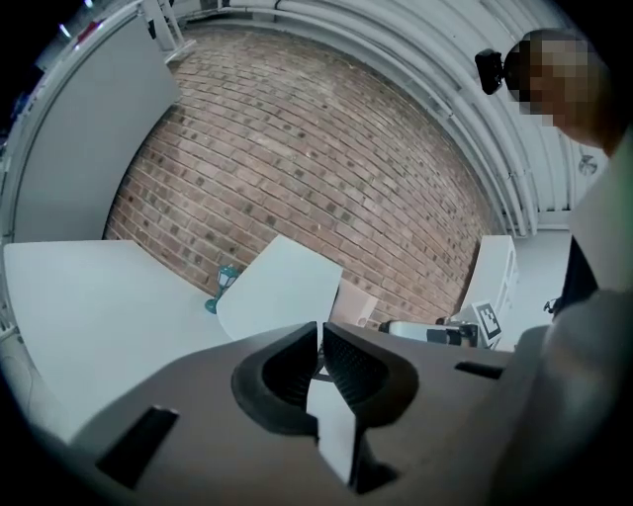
Where along the depth axis is the spot at (226, 276), counting from the camera? Use a full sentence. Answer: The camera is separated from the spot at (226, 276) by 45.6 centimeters.
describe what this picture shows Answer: A fisheye wrist view of a dark gripper over white surfaces, with a brick-patterned area behind and a person with a blurred face at the upper right.
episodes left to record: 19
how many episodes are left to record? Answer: 19 episodes
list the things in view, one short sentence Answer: A black gripper, white panels or tabletops, a small teal object, a black-and-white marker, a brick surface, white pipes and a person.
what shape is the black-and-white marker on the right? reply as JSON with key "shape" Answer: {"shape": "square"}
